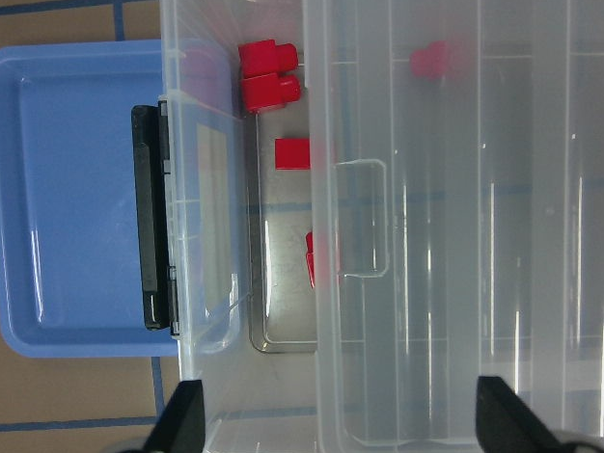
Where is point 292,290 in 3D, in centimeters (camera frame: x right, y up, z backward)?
(-1.0, -7.1, -49.4)

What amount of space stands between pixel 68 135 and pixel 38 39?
107 mm

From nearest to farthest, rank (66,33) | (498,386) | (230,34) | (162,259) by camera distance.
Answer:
(498,386), (162,259), (230,34), (66,33)

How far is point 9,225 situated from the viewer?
47.9cm

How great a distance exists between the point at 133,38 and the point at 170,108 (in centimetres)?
21.7

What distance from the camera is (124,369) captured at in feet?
1.680

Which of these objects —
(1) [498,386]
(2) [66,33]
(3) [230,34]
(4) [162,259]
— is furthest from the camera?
(2) [66,33]

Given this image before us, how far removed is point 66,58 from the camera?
1.504 ft

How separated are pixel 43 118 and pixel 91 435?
1.203ft

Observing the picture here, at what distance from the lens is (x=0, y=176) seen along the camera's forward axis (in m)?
0.471

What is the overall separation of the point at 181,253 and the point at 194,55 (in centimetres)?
15.1

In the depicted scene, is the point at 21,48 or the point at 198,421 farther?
the point at 21,48

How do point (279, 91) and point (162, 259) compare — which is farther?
point (279, 91)

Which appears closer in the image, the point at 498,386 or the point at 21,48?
the point at 498,386

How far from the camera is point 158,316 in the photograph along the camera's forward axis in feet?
1.155

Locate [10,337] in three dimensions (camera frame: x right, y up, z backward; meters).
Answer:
(-0.318, -0.122, -0.486)

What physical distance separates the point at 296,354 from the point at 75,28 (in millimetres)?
428

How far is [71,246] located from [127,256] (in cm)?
6.4

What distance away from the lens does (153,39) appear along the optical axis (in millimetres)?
476

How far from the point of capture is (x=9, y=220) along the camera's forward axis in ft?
1.573

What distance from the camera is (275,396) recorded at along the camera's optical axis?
0.506 metres

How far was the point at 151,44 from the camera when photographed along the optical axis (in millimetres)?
452

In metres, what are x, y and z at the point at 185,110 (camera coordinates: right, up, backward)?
(-0.084, 0.084, -0.324)
